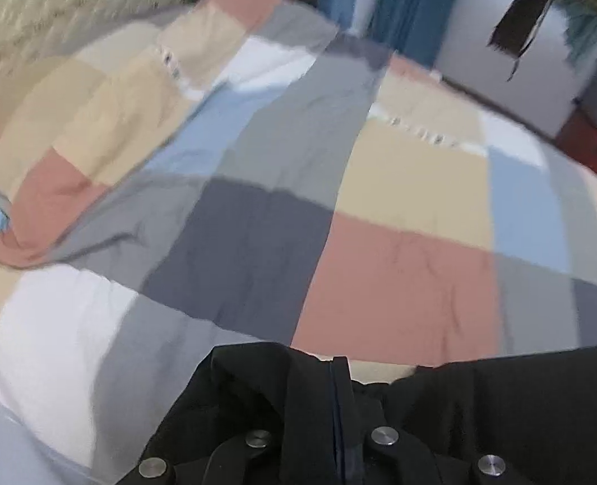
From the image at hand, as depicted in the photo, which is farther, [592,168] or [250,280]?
[592,168]

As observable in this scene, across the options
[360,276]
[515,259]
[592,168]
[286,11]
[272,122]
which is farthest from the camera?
[592,168]

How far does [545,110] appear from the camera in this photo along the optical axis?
1.743 metres

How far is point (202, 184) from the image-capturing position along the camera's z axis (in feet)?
1.380

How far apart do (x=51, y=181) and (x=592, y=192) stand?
1.062m

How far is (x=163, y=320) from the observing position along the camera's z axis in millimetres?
310

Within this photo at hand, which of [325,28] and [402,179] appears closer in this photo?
[402,179]

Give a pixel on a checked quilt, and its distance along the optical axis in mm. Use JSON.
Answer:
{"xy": [382, 235], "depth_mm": 424}

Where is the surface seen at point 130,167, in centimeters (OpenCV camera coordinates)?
(-22.7, -10.6, 42.4)

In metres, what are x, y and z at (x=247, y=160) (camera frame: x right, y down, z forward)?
(-0.069, -0.112, 0.455)

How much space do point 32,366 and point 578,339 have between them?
69.8cm

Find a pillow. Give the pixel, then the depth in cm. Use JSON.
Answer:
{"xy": [61, 112], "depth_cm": 38.6}

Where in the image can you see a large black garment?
[577,425]

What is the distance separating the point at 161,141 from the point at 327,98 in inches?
11.52

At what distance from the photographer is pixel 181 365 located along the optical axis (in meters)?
0.291

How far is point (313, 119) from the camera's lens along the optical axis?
1.745ft

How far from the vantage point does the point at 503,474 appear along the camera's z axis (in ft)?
0.187

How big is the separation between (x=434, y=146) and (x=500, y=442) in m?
0.531

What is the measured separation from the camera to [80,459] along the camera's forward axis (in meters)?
0.219

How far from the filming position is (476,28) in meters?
1.567
